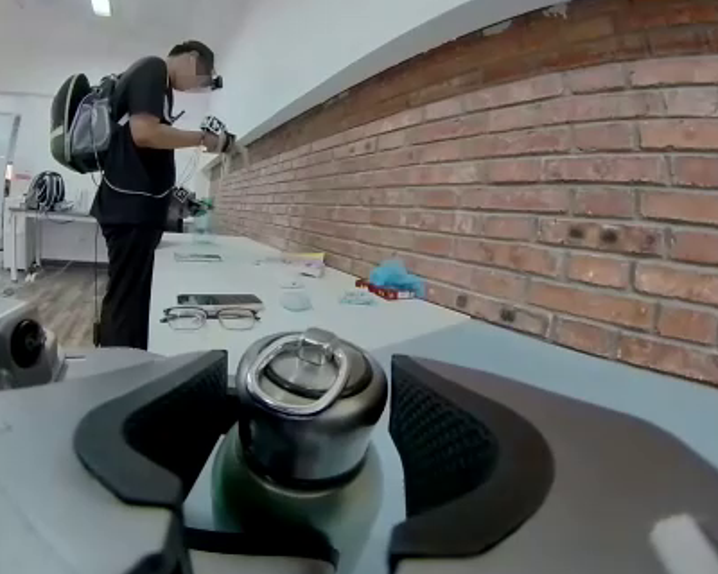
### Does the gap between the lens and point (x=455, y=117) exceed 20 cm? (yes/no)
yes

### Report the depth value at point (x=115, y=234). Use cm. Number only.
68.6

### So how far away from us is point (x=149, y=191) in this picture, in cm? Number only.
70.6

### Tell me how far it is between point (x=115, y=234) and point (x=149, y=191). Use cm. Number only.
19.2

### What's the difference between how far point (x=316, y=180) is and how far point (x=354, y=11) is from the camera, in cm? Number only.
43.1

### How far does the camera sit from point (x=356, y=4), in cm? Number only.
56.8

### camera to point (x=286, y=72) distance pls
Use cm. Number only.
93.6

